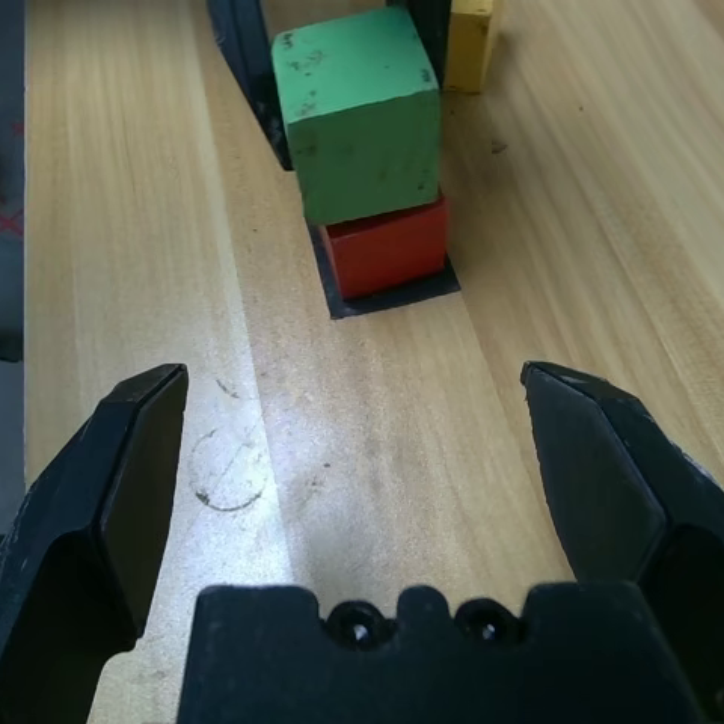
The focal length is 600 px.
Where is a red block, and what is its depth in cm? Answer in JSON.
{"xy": [388, 245], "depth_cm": 19.6}
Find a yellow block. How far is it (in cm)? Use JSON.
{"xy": [471, 39], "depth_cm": 23.0}
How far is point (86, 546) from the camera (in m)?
0.078
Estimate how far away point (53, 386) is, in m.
0.225
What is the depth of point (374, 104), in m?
0.149
